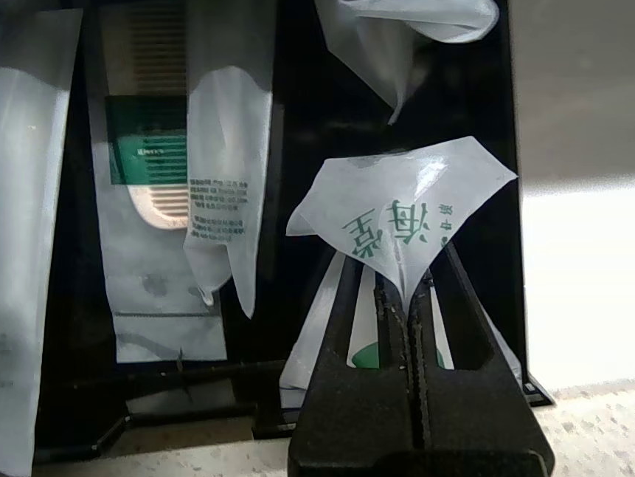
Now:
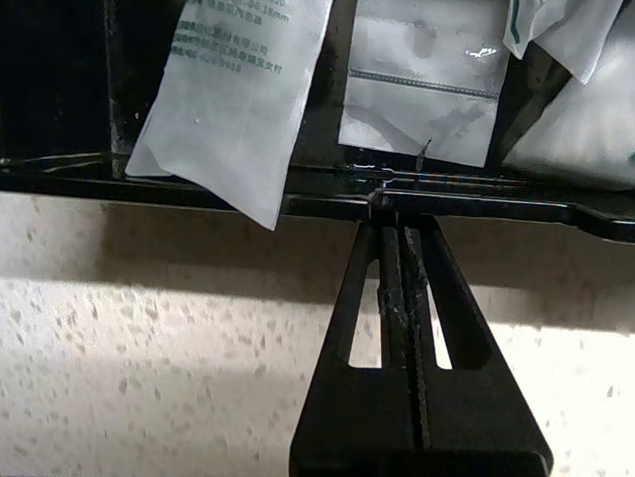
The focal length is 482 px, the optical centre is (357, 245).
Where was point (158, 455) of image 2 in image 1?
out of view
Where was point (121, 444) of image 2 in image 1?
out of view
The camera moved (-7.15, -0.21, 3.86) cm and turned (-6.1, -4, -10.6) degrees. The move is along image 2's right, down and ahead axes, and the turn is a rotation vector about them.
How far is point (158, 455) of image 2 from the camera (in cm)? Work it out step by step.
Same point in image 1: out of view, so can't triangulate
Estimated depth ≈ 17.6 cm
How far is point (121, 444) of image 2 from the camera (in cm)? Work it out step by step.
Same point in image 1: out of view, so can't triangulate
Estimated depth ≈ 17.6 cm
